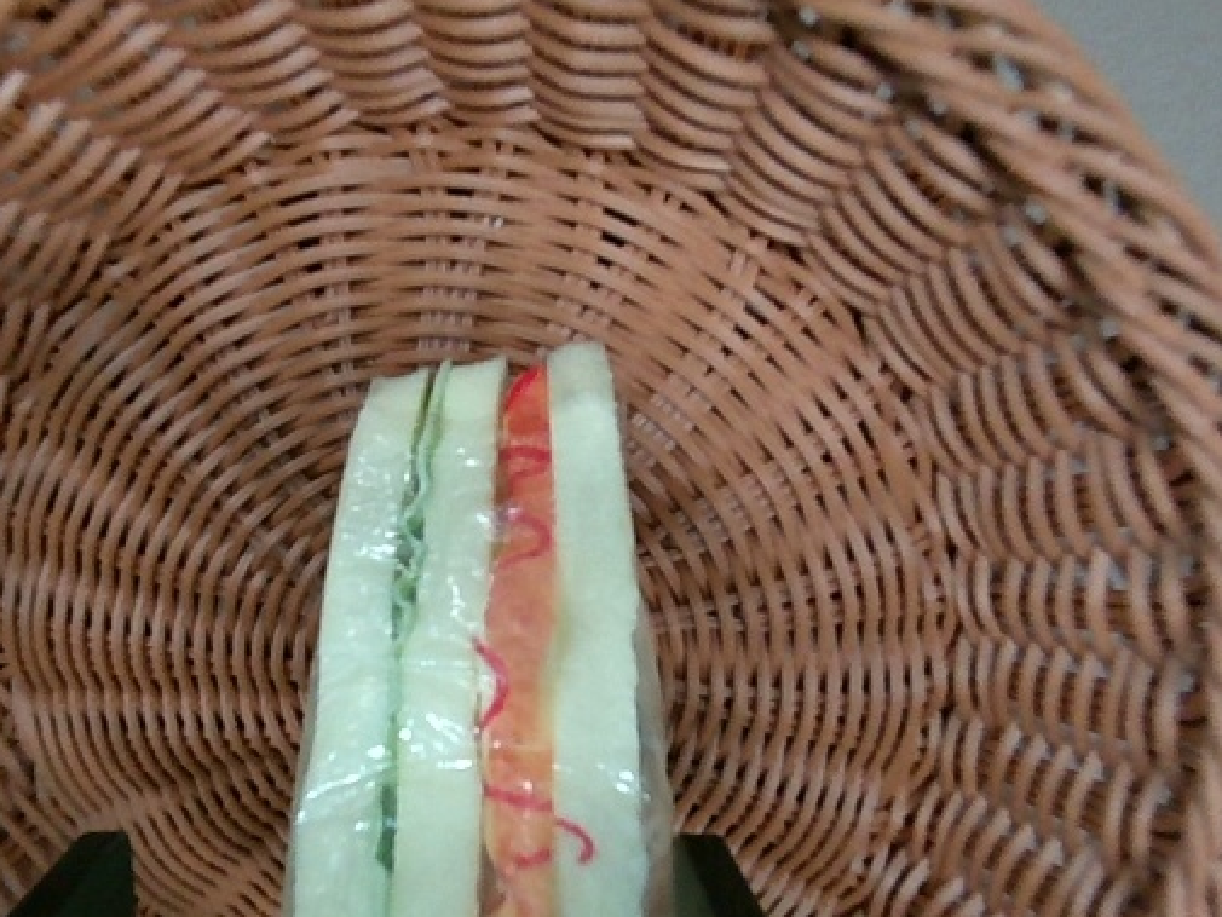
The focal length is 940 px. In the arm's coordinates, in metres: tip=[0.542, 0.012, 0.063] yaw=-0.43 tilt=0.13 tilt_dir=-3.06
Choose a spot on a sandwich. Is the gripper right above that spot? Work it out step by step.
Sandwich: pixel (477, 758)
Spot straight below the gripper: (411, 850)
Error right in the image: about 0.014 m
Error up in the image: about 0.029 m
Image right, in the arm's axes = (cos(yaw), sin(yaw)) = (cos(-0.43), sin(-0.43)) = (0.909, -0.417)
Image up, in the arm's axes = (-sin(yaw), cos(yaw)) = (0.417, 0.909)
Move = error right * image right + error up * image up = 0.014 * (0.909, -0.417) + 0.029 * (0.417, 0.909) = (0.025, 0.021) m
New position = tip + move = (0.542, 0.012) + (0.025, 0.021) = (0.567, 0.033) m
Distance to move = sqrt(0.025^2 + 0.021^2) = 0.033 m
Lined up (within 0.02 m)? 0.033 >= 0.02, so no
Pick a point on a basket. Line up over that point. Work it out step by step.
Basket: pixel (15, 439)
Spot straight below the gripper: (411, 850)
Error right in the image: about -0.099 m
Error up in the image: about 0.065 m
Image right, in the arm's axes = (cos(yaw), sin(yaw)) = (cos(-0.43), sin(-0.43)) = (0.909, -0.417)
Image up, in the arm's axes = (-sin(yaw), cos(yaw)) = (0.417, 0.909)
Move = error right * image right + error up * image up = -0.099 * (0.909, -0.417) + 0.065 * (0.417, 0.909) = (-0.063, 0.100) m
New position = tip + move = (0.542, 0.012) + (-0.063, 0.100) = (0.479, 0.112) m
Distance to move = sqrt((-0.063)^2 + 0.100^2) = 0.118 m
Already lined up (within 0.02 m)? 0.118 >= 0.02, so no
